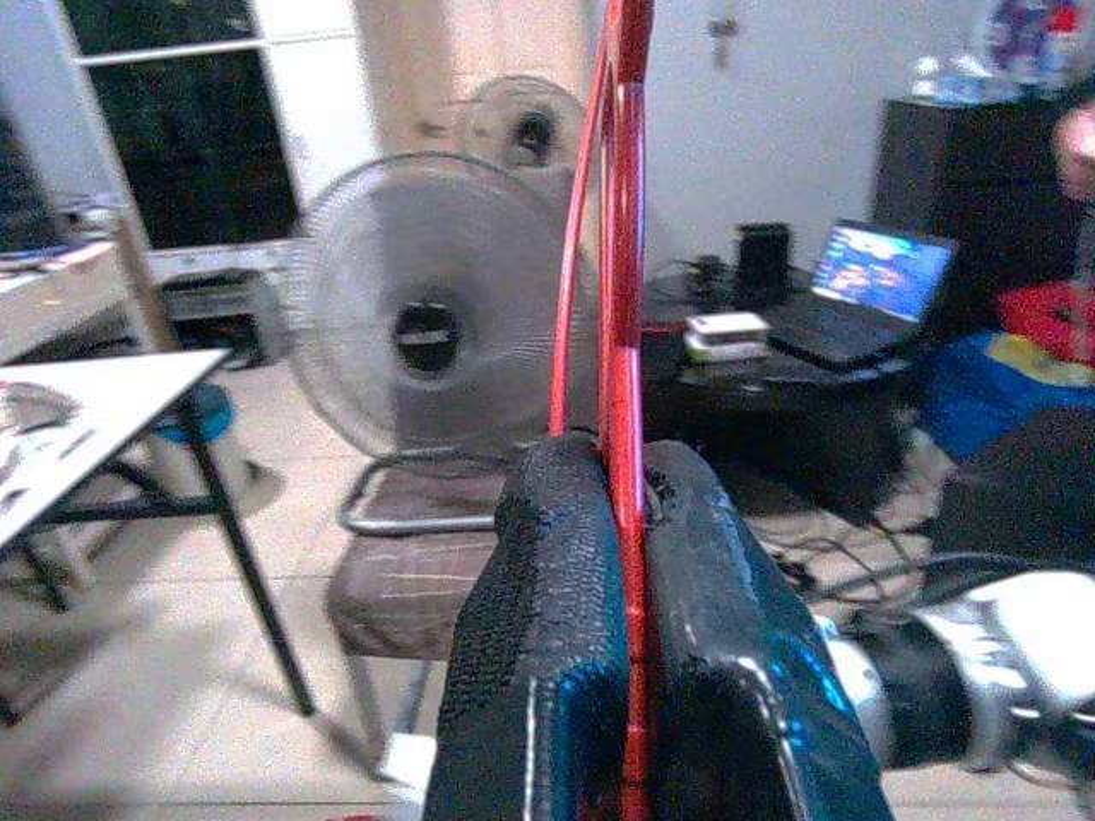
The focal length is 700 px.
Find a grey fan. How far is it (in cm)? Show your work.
Position in the image: (423, 277)
Opposite edges: (408, 458), (434, 154)
Span in the image = sqrt((434 - 408)**2 + (458 - 154)**2) = 305 px
Real span ~ 43.3 cm
Distance = focal length * real span / span in the image = 700 * 43.3 / 305 = 99.4 cm
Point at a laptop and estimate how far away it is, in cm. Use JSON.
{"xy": [861, 291], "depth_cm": 163.6}
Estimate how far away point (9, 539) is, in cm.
64.0
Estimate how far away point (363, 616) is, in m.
1.000
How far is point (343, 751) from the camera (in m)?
1.199
